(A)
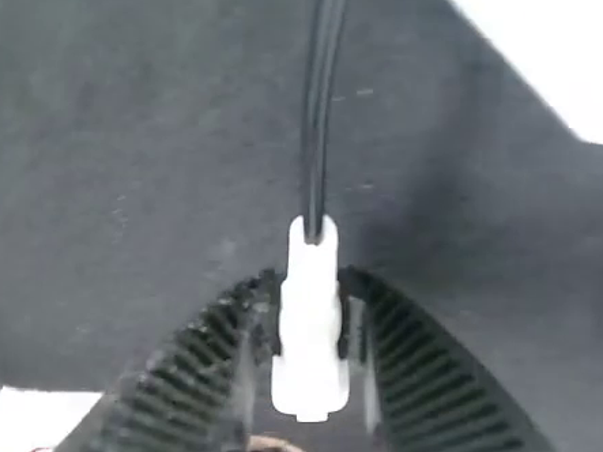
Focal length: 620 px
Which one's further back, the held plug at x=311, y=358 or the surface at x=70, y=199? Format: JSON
{"answer": "surface at x=70, y=199"}
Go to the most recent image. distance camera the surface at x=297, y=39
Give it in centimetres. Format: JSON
{"answer_cm": 11.7}
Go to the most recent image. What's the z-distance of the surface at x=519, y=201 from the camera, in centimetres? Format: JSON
{"answer_cm": 13.0}
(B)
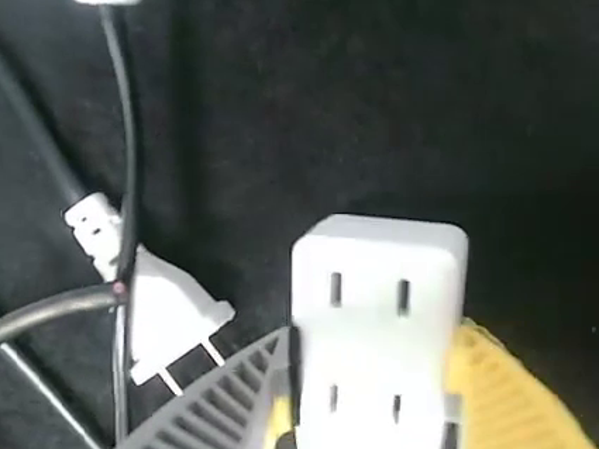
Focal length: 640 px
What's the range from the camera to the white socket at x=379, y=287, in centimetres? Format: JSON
{"answer_cm": 11.6}
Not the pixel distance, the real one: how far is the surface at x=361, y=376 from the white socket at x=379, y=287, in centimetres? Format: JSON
{"answer_cm": 1.8}
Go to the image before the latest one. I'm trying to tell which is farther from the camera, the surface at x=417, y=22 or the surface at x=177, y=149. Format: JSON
{"answer": "surface at x=177, y=149"}
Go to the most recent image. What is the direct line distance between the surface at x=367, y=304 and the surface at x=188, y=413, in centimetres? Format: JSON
{"answer_cm": 3.8}
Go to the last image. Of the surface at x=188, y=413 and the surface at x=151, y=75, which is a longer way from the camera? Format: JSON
{"answer": "surface at x=151, y=75"}
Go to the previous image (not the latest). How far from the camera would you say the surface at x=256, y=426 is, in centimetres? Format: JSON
{"answer_cm": 20.0}
